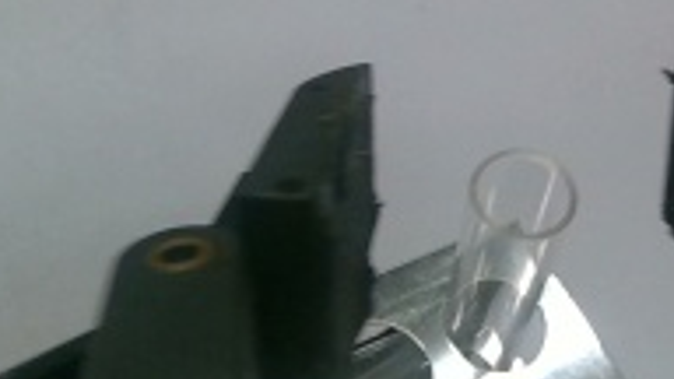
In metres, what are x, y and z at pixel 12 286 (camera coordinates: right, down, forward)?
(-0.082, 0.024, 0.210)

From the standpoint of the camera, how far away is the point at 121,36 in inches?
10.26

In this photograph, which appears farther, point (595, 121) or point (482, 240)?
point (595, 121)

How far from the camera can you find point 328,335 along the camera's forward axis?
0.263 feet

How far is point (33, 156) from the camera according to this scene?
0.762 ft

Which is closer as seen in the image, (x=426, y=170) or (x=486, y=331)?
(x=486, y=331)

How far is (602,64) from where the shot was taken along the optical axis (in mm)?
272

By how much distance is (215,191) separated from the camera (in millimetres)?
230

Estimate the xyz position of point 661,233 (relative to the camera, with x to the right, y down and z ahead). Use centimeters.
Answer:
(10.3, 1.4, 23.2)

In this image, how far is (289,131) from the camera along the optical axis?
0.292 feet

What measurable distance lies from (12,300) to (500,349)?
0.133 m

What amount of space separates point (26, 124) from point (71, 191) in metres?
0.029

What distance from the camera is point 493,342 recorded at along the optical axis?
13.1 cm

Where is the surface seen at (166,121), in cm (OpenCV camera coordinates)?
(-5.1, -2.2, 24.3)

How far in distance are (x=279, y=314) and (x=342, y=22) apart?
0.674ft

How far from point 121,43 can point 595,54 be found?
0.168m

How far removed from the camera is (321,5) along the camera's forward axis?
27.7 centimetres

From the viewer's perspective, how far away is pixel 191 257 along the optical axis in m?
0.076

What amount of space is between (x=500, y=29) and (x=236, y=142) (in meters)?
0.109

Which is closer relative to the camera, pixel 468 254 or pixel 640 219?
pixel 468 254

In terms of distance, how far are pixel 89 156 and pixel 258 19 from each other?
76mm

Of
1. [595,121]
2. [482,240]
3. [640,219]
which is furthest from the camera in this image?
[595,121]

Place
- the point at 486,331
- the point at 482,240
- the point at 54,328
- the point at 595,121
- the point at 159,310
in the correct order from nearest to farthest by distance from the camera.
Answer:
the point at 159,310 < the point at 482,240 < the point at 486,331 < the point at 54,328 < the point at 595,121
